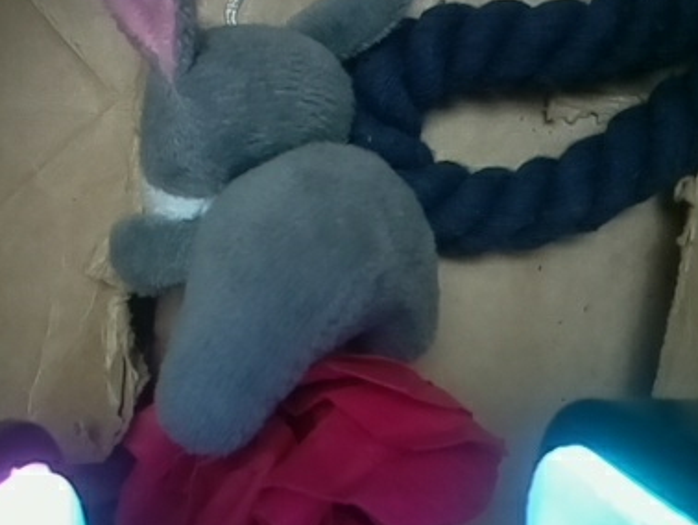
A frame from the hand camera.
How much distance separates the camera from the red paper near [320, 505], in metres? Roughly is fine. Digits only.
0.09

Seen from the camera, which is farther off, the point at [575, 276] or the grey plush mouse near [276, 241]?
point at [575, 276]

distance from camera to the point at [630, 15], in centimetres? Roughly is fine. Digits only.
11

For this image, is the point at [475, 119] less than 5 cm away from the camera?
no

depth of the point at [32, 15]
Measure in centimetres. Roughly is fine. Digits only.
11

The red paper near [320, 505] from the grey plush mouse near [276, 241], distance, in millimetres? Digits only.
38

